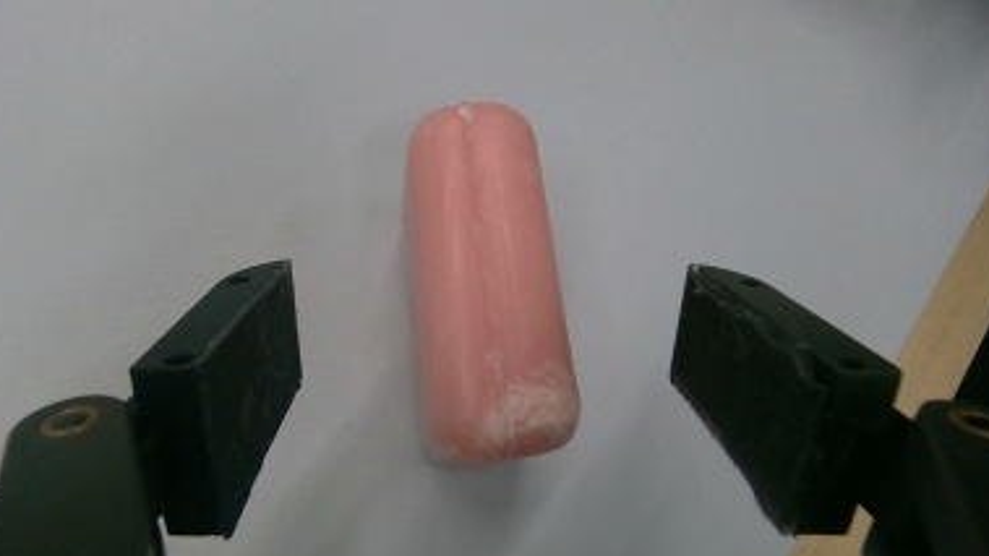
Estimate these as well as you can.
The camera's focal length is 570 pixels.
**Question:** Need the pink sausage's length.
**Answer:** 7.9cm.

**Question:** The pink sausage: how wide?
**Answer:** 3.2cm.

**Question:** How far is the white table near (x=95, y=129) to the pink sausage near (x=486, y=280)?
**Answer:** 14.0cm.

